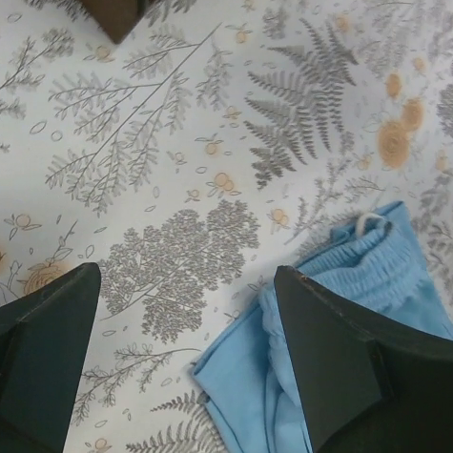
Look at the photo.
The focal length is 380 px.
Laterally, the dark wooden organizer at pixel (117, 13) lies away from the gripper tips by 41 millimeters to the left.
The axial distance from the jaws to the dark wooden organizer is 146 millimeters.
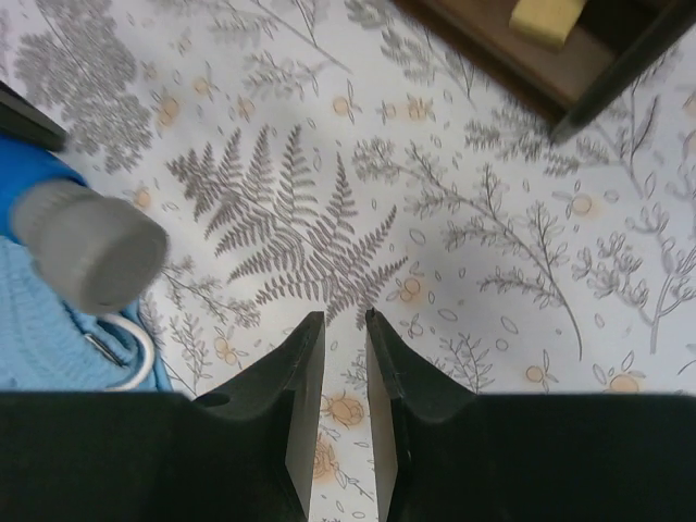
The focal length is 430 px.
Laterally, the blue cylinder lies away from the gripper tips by 94 millimeters to the left.
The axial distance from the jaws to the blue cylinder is 21 millimeters.
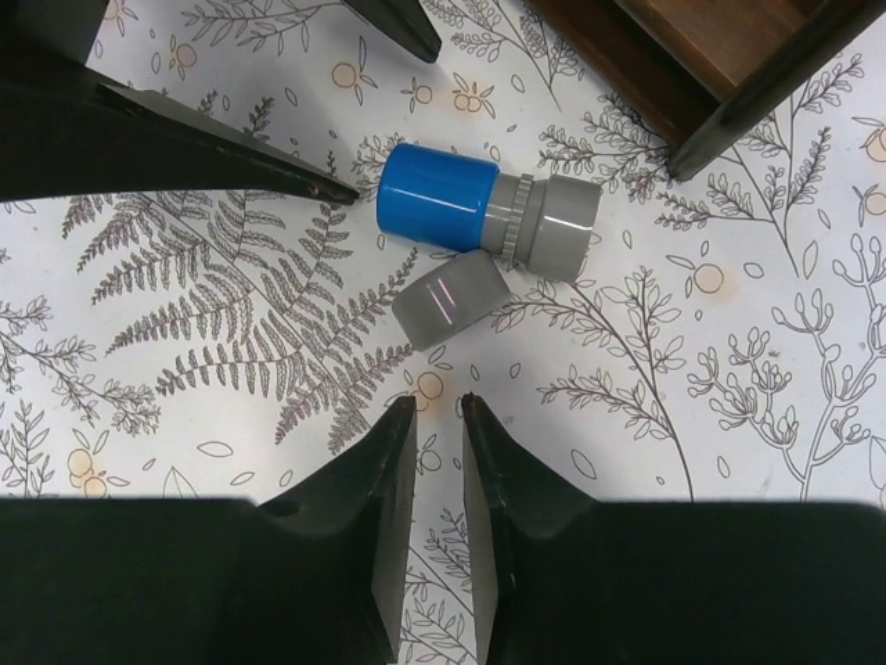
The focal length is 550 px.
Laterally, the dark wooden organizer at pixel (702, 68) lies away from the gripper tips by 63 millimeters to the right.
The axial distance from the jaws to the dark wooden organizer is 50 millimeters.
